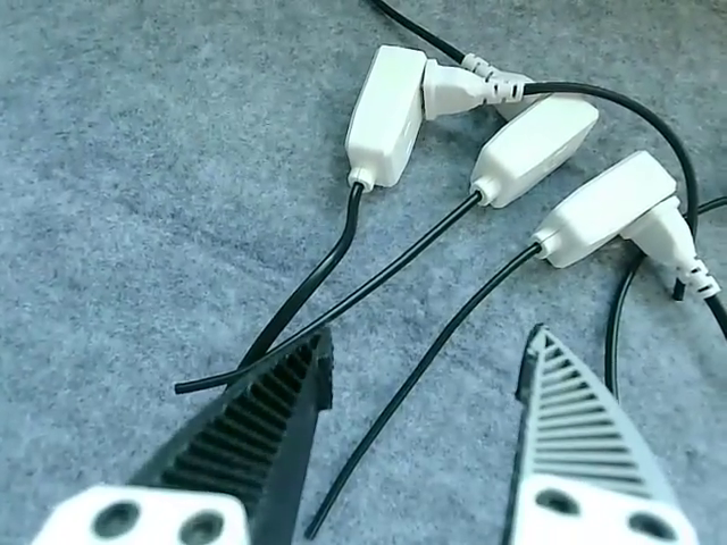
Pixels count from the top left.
Q: Find the distance between point (x=506, y=393) and the camera. Give it in centimeters.
A: 19.0 centimetres
Q: Find the distance between point (x=573, y=209) and the camera. Give it in centimeters.
A: 18.8 centimetres
Q: Find the distance between point (x=557, y=300) and the camera. Give it in centimeters.
A: 20.5 centimetres
Q: Find the distance between point (x=384, y=164) and the camera. Give it in centimeters.
A: 19.5 centimetres
